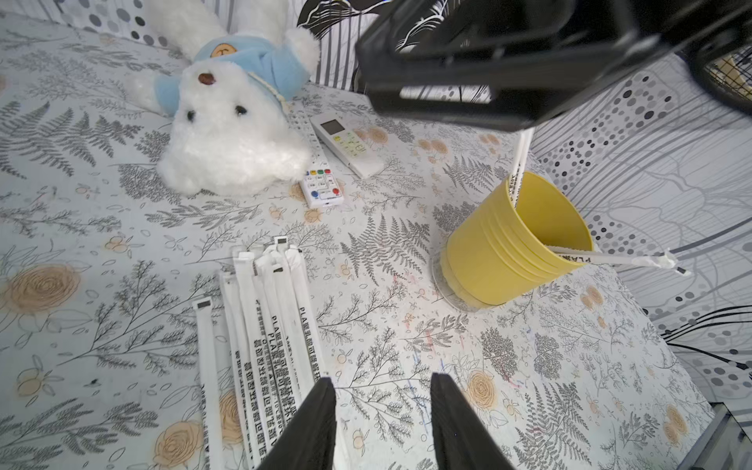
Operator: Compared with the soft toy, is the remote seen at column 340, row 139 closer to the camera or farther from it?
A. farther
B. closer
Robot: A
Operator: In image coordinates, must the yellow cup move up or down to reach the remote?
A. down
B. up
Robot: B
Operator: In the wrist camera image, which vertical direction is the yellow cup from the soft toy? Pick down or up.
A. down
B. up
Robot: A
